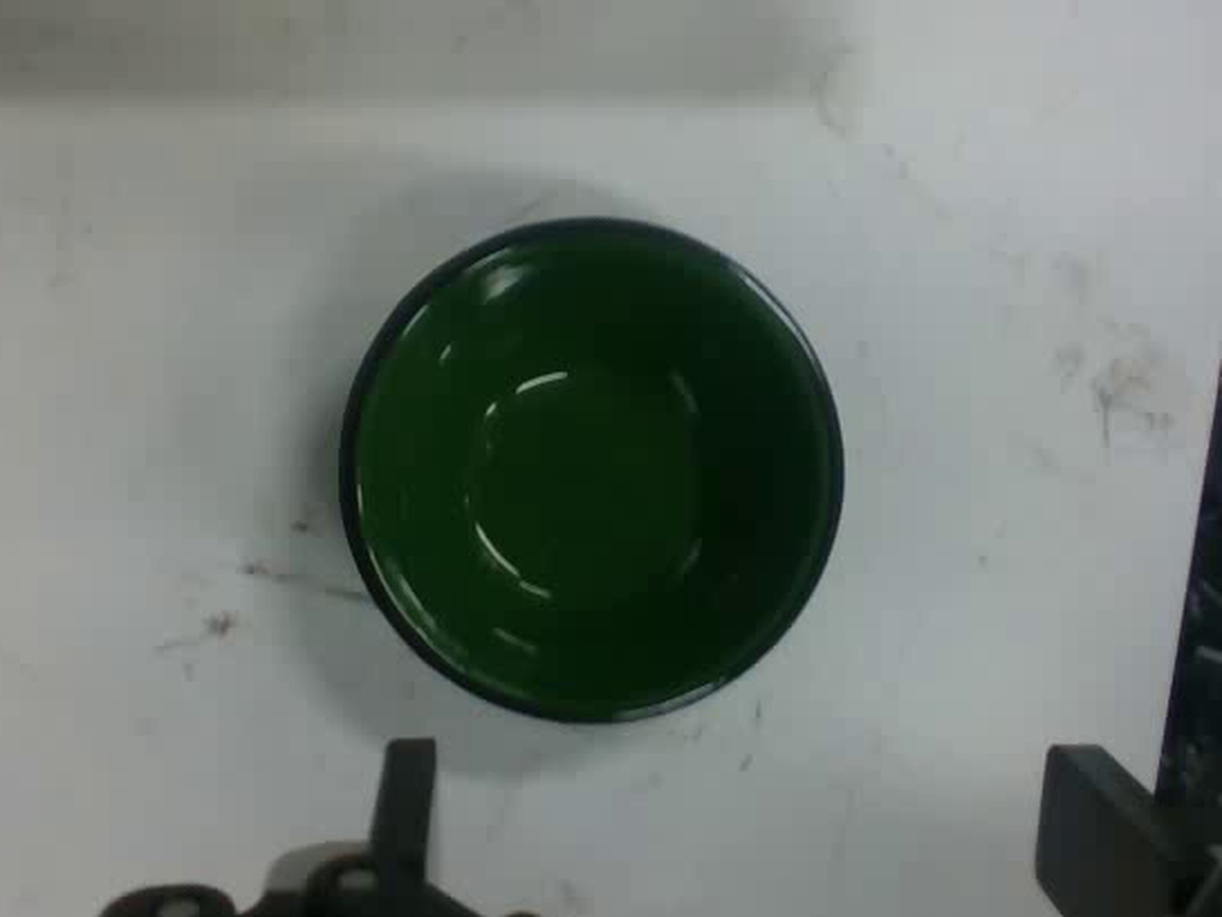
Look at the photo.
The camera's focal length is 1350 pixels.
1. Measured side to side, is the bowl larger than 20 in? Return a boolean.
false
2. What's the depth to the bowl? A rough figure will do. Reply in plain English.
19 in.
